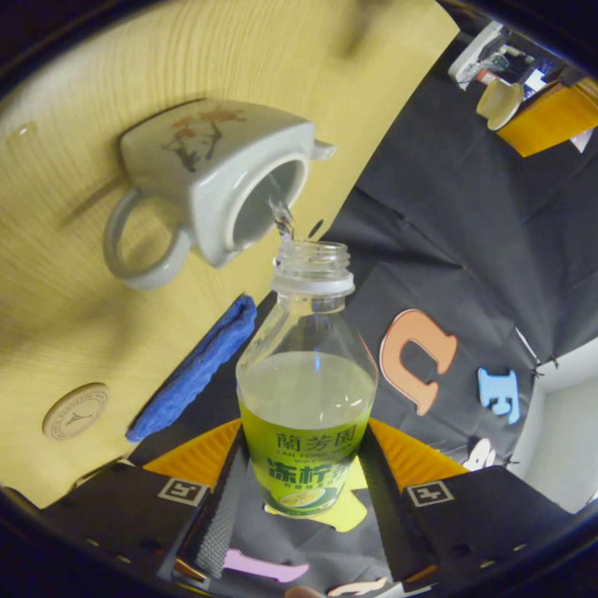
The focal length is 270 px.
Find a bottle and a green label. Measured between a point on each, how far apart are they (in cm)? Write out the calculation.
Bottle: at (305, 366), depth ≈ 9.5 cm
Green label: at (301, 458), depth ≈ 10.1 cm
Difference in the image plane ≈ 4.6 cm
Depth difference = 10.1 − 9.5 = 0.6 cm
Total distance = √(difference in the image plane² + depth difference²) = √(4.6² + 0.6²) = 4.6 cm
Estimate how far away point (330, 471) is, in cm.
11.0
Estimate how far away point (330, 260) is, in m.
0.09
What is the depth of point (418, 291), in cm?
74.8
